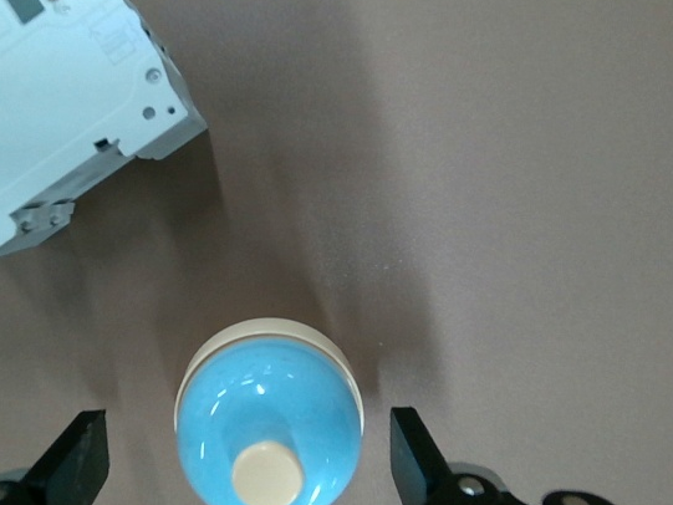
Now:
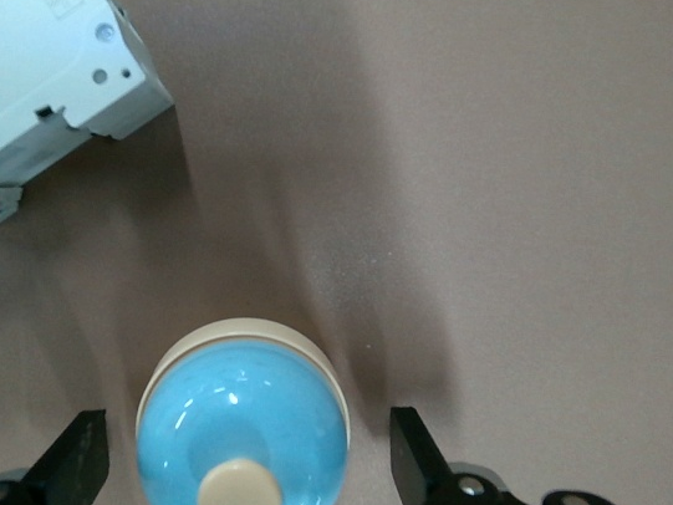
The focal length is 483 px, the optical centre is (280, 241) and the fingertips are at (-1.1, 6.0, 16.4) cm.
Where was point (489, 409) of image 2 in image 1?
[490, 402]
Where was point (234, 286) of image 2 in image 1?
[260, 289]
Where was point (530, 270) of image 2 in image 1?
[528, 274]
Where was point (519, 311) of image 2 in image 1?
[518, 312]
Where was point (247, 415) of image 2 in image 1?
[273, 403]
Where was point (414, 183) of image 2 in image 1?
[413, 180]
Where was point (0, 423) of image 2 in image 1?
[55, 408]
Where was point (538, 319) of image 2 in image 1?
[535, 319]
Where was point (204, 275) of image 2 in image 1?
[234, 279]
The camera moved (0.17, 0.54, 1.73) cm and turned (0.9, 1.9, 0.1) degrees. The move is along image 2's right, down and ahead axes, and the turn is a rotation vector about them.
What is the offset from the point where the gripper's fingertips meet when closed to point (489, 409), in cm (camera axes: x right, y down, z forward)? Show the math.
In image 1: (490, 402)
Lens distortion: small, but there's too little parallax to triangulate reliably
Depth by eye ≈ 15.6 cm
Right of the camera = (x - centre x) · depth / focal length = (489 - 280) · 15.6 / 483 = 6.8 cm
Down from the camera = (y - centre y) · depth / focal length = (409 - 241) · 15.6 / 483 = 5.4 cm
Offset = (right, down, depth) - fingertips = (6.8, 5.4, 15.6) - (-1.1, 6.0, 16.4) = (7.9, -0.6, -0.8) cm
Between the fingers? no
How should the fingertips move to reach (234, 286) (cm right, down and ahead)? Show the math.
In image 1: (260, 289)
Lens distortion: small, but there's too little parallax to triangulate reliably
Depth by eye ≈ 14.8 cm
Right of the camera = (x - centre x) · depth / focal length = (234 - 280) · 14.8 / 483 = -1.4 cm
Down from the camera = (y - centre y) · depth / focal length = (286 - 241) · 14.8 / 483 = 1.4 cm
Offset = (right, down, depth) - fingertips = (-1.4, 1.4, 14.8) - (-1.1, 6.0, 16.4) = (-0.3, -4.6, -1.6) cm
Between the fingers? no
